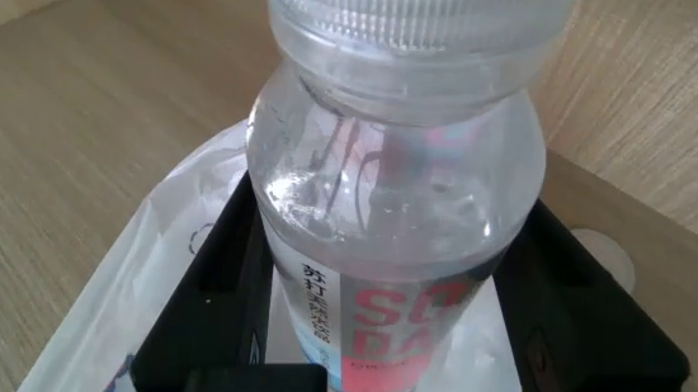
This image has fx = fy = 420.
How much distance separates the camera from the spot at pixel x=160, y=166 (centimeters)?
33.4 centimeters.

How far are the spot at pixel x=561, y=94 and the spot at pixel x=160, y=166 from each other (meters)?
0.321 meters.

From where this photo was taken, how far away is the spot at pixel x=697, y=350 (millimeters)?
273 millimeters.

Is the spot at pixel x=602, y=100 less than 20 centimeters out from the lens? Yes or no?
No.

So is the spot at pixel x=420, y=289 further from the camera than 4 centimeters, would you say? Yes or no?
Yes.

